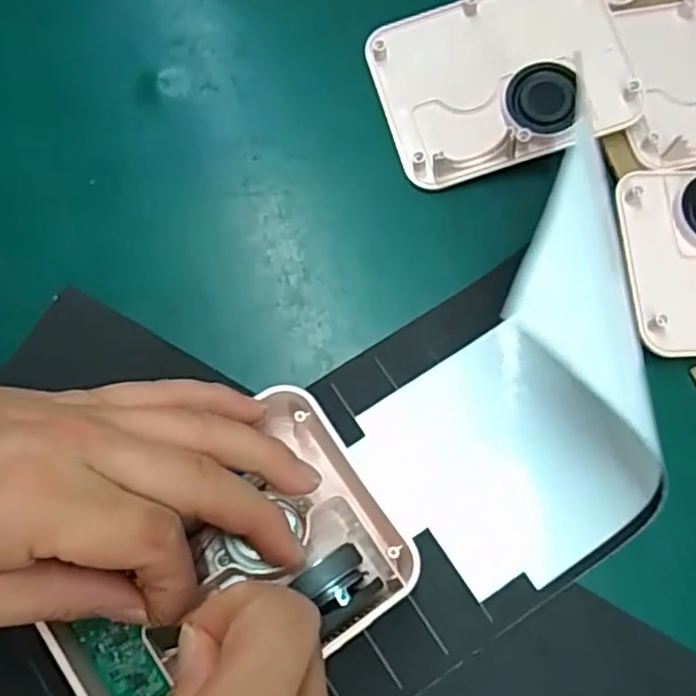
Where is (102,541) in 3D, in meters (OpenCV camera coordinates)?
(-0.073, 0.058, 0.206)

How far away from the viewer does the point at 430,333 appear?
331 millimetres

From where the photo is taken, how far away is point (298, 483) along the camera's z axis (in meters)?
0.26

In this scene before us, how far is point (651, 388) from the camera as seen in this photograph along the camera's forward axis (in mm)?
316

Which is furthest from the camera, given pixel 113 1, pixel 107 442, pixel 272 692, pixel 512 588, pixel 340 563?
pixel 113 1

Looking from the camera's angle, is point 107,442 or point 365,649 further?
point 365,649

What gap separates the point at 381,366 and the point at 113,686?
17.3 centimetres

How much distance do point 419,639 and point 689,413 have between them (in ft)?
0.54

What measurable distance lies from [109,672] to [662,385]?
0.882 ft

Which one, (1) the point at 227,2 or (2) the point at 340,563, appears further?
(1) the point at 227,2

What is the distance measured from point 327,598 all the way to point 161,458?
8.3 centimetres

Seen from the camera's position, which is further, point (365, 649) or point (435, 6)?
point (435, 6)

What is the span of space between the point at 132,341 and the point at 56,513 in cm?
14.3

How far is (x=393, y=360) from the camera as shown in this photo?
0.33 metres

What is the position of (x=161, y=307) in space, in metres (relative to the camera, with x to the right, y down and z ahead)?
(-0.089, -0.019, 0.338)

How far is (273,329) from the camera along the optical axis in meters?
0.33

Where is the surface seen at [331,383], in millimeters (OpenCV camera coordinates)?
(-8, 17, 325)

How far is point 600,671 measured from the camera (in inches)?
11.10

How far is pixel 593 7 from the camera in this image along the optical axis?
365 mm

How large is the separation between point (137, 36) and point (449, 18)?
165 millimetres

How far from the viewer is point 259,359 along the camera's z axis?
0.33 m

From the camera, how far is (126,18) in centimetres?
38.8

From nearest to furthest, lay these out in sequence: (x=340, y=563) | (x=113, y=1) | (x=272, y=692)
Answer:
(x=272, y=692), (x=340, y=563), (x=113, y=1)
